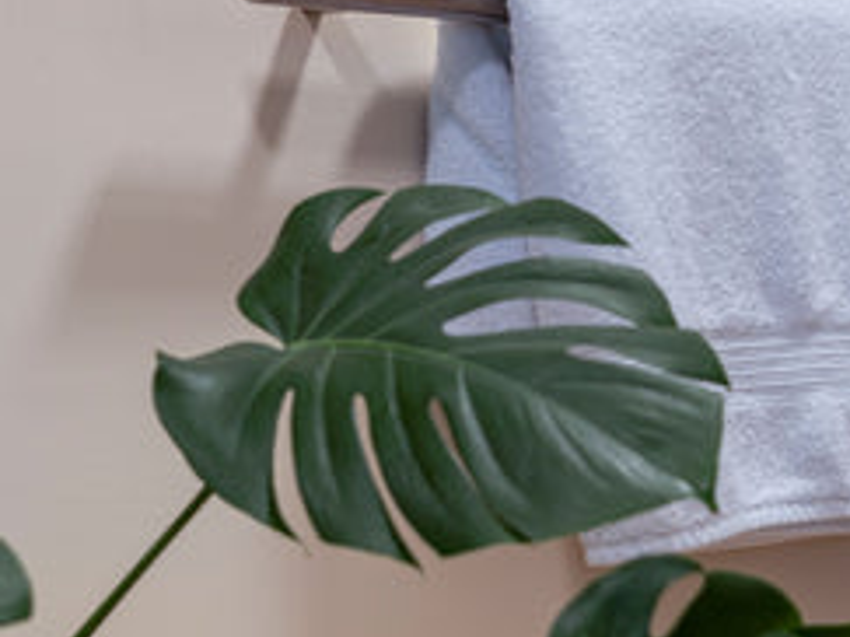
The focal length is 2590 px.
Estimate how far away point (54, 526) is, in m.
1.88
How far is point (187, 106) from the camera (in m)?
1.94
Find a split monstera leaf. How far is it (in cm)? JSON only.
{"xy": [449, 383], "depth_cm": 154.6}
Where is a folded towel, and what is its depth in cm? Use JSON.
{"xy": [778, 218], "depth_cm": 203.0}
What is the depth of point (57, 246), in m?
1.89
